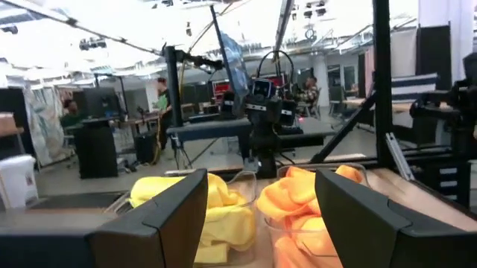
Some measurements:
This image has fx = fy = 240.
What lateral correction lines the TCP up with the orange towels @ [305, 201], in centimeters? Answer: 8.8 centimetres to the right.
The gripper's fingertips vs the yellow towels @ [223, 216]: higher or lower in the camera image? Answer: In the camera image, the gripper's fingertips appear higher than the yellow towels @ [223, 216].
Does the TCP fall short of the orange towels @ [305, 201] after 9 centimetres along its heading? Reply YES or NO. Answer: YES
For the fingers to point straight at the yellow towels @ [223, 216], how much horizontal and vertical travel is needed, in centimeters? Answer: That's 3.7 centimetres to the left and 17.9 centimetres down.
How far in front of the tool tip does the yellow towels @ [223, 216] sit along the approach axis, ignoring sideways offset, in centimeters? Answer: 20.1 centimetres or so.
